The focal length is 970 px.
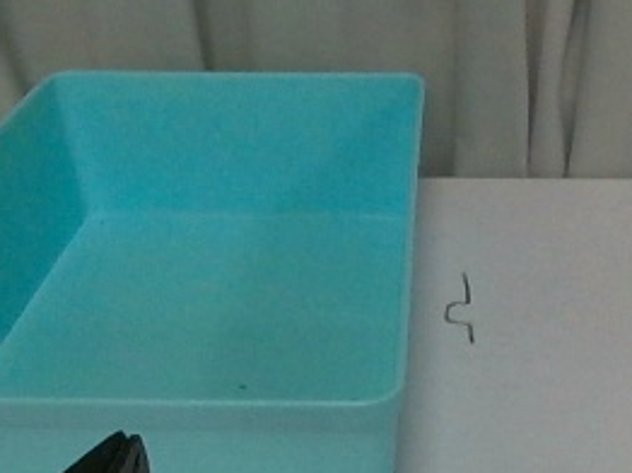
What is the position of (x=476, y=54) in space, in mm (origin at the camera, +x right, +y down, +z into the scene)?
(101, -114, 598)

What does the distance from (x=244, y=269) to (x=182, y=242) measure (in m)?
0.054

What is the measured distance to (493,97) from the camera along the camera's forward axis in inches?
24.14

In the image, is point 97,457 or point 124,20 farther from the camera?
point 124,20

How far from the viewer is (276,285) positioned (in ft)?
1.905

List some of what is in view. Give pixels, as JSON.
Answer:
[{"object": "teal bin", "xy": [100, 394]}]

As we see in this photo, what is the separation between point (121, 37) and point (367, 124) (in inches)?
6.51

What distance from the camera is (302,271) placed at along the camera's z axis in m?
0.592

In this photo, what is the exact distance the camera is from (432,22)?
61.0 centimetres

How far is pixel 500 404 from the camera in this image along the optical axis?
484mm

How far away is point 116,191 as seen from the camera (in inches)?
25.64

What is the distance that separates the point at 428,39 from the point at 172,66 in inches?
6.47

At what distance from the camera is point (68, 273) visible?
2.001 ft

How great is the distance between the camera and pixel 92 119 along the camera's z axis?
624 mm

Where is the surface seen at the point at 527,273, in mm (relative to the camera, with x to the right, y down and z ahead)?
(133, 23, 593)

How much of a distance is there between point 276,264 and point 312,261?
22mm

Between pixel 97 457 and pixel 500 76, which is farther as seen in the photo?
pixel 500 76
